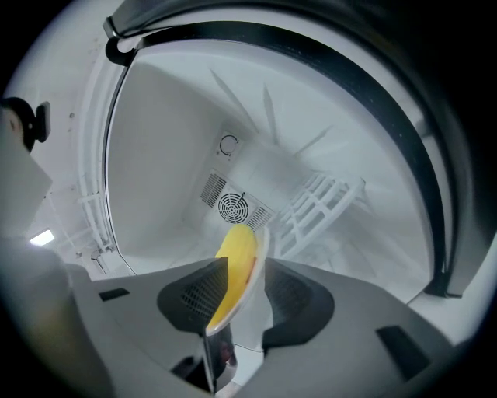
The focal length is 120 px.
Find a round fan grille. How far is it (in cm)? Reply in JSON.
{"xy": [234, 207], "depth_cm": 29.2}
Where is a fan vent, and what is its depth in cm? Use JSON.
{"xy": [214, 186], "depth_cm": 29.5}
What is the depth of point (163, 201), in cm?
24.7
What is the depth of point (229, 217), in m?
0.306
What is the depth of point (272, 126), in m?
0.111
